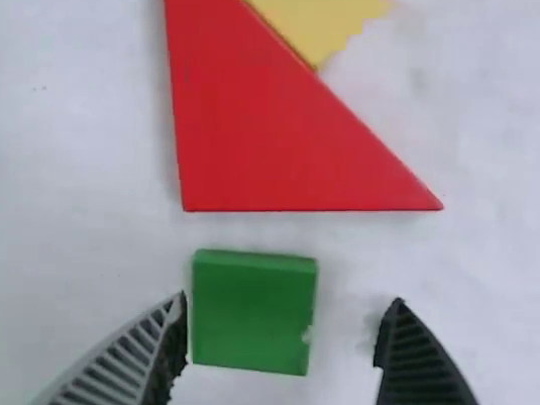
How broad is the green square?
A. 3.5 centimeters B. 1.8 centimeters
A.
how far is the red triangle located at <267, 127> from the white counter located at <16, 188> in real life
A. 5.0 centimeters B. 3.3 centimeters C. 7.4 centimeters D. 2.2 centimeters
C.
hey which is further back, the red triangle located at <267, 127> or the white counter
A. the red triangle B. the white counter
B.
